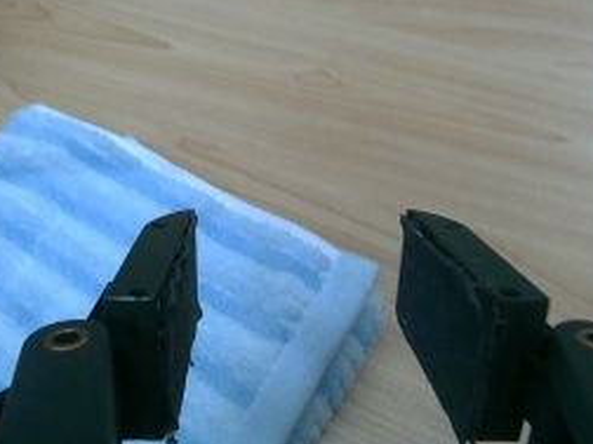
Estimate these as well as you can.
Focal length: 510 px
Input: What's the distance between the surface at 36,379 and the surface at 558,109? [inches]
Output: 9
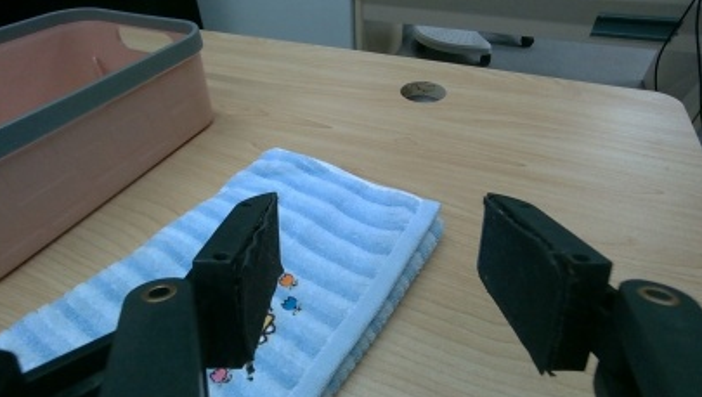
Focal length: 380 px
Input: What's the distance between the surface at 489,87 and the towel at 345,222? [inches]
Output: 10
